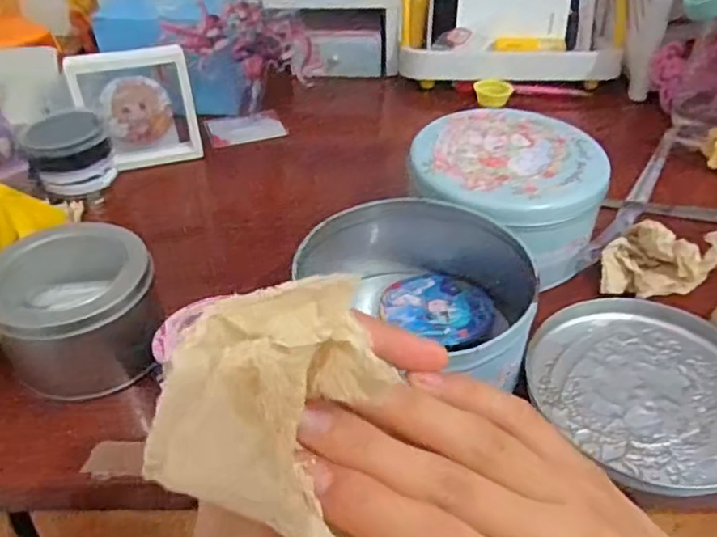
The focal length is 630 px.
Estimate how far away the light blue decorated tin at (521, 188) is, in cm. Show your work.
Edges: (412, 140), (579, 269)
Real span: about 14.5 cm
Span in the image = sqrt((579 - 412)^2 + (269 - 140)^2) = 211 px
Distance from the camera = focal length * real span / span in the image = 630 * 14.5 / 211 = 43.3 cm
